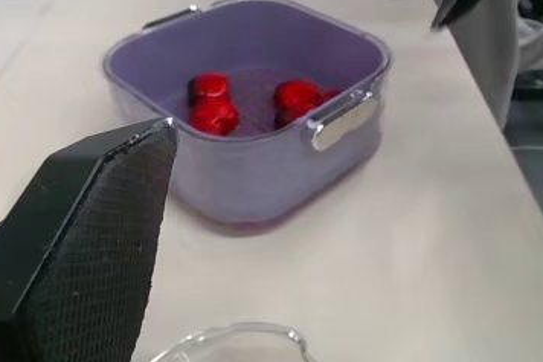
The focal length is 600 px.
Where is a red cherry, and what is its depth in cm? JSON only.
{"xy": [217, 116], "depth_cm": 39.6}
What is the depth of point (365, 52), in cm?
39.8
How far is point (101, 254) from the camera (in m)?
0.07
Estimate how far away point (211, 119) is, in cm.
39.5
